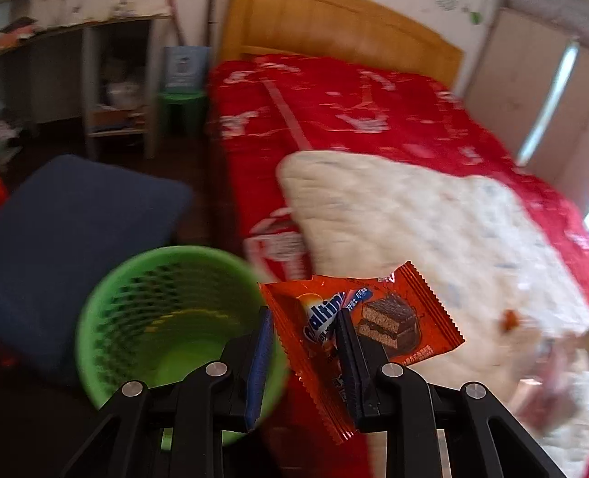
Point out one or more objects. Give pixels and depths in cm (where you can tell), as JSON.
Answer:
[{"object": "orange snack wrapper", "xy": [371, 320], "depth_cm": 13.0}, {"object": "red bedspread", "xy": [348, 115]}, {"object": "green mesh basket", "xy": [170, 311]}, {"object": "dark blue chair", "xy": [70, 224], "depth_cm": 37.1}]

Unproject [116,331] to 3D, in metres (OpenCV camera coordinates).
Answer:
(-0.261, 0.133, 0.335)

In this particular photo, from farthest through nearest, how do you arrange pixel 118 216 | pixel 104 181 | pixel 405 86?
1. pixel 405 86
2. pixel 104 181
3. pixel 118 216

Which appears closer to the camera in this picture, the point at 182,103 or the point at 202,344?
the point at 202,344

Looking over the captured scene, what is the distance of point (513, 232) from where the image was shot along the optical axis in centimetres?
57.1

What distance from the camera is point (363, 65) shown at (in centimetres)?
156.1

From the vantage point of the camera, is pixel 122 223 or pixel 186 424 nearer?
pixel 186 424

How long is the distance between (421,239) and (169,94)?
1.567 metres

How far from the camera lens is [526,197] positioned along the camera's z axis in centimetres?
91.3

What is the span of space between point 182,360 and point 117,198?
13.11 inches

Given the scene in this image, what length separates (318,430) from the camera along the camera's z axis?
9.60 inches

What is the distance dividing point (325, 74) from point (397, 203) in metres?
1.075

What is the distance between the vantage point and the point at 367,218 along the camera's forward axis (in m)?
0.396

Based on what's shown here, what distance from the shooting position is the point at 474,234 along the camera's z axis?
474 millimetres

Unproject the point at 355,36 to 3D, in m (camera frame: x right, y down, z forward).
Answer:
(0.374, -1.293, 1.425)

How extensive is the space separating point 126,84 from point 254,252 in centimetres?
133.1

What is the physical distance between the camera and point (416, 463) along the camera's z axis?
3.9cm

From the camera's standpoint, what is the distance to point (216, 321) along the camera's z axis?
499 mm
